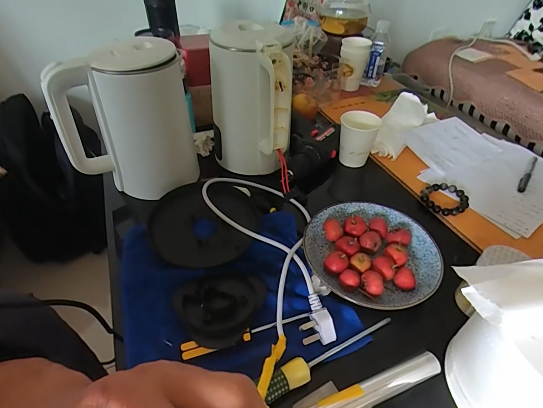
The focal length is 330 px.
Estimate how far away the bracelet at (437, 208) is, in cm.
55.6
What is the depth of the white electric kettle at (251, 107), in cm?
54.9
